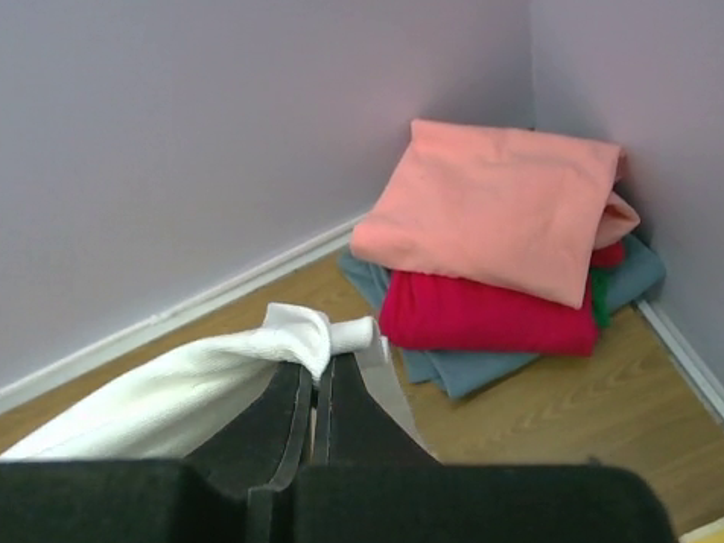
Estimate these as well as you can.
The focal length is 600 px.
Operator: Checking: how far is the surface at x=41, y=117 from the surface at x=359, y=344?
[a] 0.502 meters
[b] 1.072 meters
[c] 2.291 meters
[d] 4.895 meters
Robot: [a]
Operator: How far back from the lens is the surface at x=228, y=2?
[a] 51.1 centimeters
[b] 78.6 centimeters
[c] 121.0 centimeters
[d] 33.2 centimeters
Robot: [a]
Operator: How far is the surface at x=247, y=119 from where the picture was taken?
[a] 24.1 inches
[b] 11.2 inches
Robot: [a]
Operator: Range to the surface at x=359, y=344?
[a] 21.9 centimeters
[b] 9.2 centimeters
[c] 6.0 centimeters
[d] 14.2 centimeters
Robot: [d]
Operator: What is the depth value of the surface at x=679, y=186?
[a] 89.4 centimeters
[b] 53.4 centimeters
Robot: [b]
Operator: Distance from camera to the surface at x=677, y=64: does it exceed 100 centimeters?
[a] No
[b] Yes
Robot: [a]
